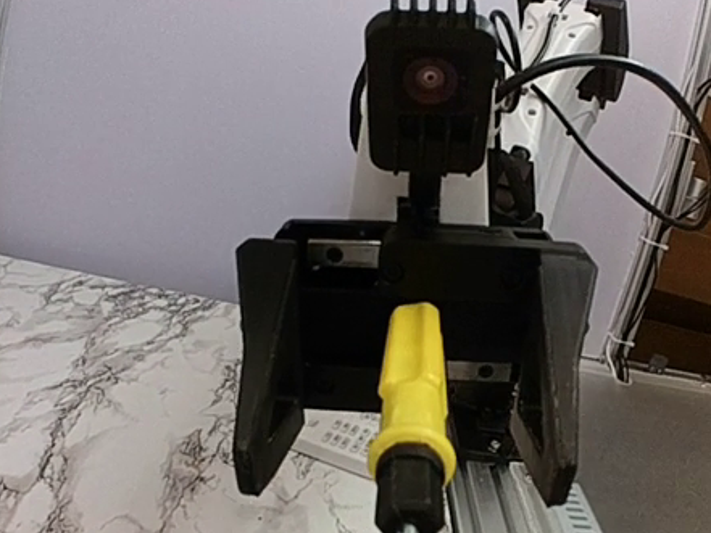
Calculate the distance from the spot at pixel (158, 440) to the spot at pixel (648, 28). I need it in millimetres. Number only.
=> 765
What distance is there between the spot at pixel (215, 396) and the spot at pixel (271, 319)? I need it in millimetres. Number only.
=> 375
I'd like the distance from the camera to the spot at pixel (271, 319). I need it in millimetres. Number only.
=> 150
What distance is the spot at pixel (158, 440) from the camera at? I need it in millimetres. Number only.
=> 411
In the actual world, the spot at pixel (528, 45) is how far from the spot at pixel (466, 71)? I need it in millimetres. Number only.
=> 281
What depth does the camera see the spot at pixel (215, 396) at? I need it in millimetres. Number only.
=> 492
